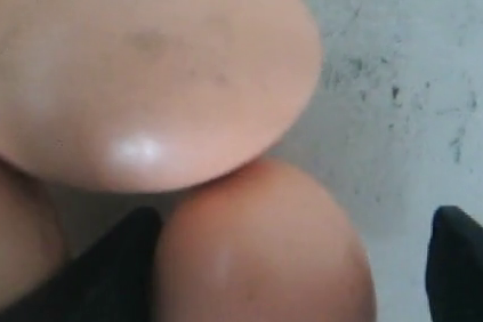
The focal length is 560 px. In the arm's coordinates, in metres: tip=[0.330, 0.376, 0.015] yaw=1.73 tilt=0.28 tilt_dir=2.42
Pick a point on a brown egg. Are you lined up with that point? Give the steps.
Brown egg: at (267, 286)
Spot straight below the gripper: (296, 246)
Error right in the picture ≈ -0.012 m
Error up in the picture ≈ 0.009 m, after correcting for the viewing angle (in raw pixels, the point is below the landing spot)
Picture right, in the arm's axes = (cos(yaw), sin(yaw)) = (cos(1.73), sin(1.73)) = (-0.159, 0.987)
Picture up, in the arm's axes = (-sin(yaw), cos(yaw)) = (-0.987, -0.159)
Move = error right × picture right + error up × picture up = -0.012 × (-0.159, 0.987) + 0.009 × (-0.987, -0.159) = (-0.007, -0.013) m
New position = tip + move = (0.330, 0.376) + (-0.007, -0.013) = (0.323, 0.363) m
Length of the move = √((-0.007)² + (-0.013)²) = 0.015 m
Lined up (within 0.02 m)? 0.015 < 0.02, so yes
